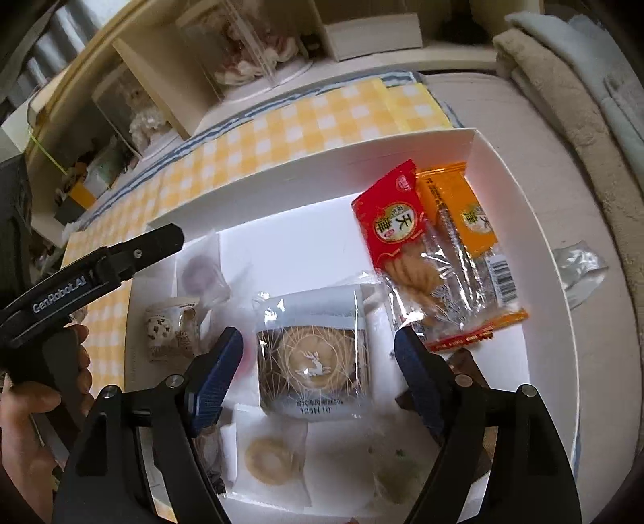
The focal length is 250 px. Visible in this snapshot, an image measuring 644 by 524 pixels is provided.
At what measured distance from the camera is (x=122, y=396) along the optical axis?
0.055 meters

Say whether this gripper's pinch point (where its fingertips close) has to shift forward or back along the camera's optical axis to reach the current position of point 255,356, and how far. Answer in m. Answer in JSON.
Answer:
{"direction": "forward", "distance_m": 0.038}

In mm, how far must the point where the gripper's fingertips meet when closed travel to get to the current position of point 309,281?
55

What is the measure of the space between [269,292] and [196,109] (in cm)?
38.4

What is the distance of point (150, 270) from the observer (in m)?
0.202

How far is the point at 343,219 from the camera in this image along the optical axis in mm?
189

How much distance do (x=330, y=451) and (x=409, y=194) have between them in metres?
0.174

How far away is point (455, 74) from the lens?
253 mm

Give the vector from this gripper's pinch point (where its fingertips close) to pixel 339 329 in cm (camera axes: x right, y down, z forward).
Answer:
(1.1, 0.0, 0.5)

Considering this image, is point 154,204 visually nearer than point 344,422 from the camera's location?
No

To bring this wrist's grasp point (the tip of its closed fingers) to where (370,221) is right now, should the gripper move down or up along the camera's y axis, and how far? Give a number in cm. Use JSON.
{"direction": "up", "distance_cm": 6.5}

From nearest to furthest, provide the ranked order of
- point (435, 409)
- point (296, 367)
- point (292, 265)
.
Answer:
1. point (435, 409)
2. point (296, 367)
3. point (292, 265)

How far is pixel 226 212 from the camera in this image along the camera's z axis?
8.15 inches

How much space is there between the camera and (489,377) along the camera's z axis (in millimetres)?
116

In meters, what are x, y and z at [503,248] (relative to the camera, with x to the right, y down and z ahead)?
(0.131, -0.011, 0.138)

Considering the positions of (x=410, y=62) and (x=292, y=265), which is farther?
(x=410, y=62)

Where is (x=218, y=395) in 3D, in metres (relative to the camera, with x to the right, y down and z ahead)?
(-0.035, 0.047, 0.075)

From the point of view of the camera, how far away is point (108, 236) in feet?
1.014

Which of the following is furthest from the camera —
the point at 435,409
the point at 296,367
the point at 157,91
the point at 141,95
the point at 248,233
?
the point at 141,95

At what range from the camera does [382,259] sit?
0.485 ft

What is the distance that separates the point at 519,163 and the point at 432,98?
12.0 centimetres

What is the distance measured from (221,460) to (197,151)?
354mm

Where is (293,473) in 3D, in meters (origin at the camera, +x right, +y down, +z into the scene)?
(-0.016, 0.143, 0.124)

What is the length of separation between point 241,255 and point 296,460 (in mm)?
167

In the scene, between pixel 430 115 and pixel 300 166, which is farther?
pixel 430 115

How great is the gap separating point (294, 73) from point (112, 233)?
406mm

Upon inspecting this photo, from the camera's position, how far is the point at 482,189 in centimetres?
15.0
